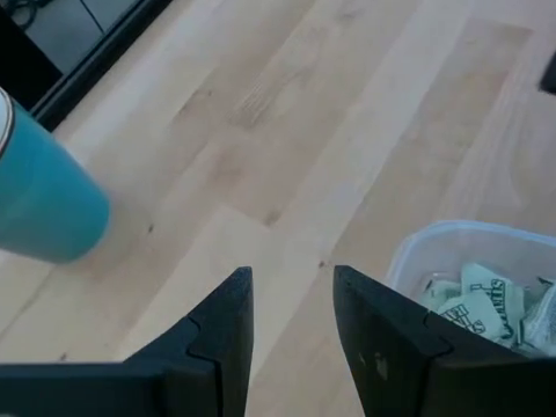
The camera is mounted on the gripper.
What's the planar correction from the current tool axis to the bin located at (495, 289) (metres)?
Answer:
Move 0.133m right and 0.063m down.
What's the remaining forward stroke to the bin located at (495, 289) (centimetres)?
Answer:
Roughly 9.7cm.
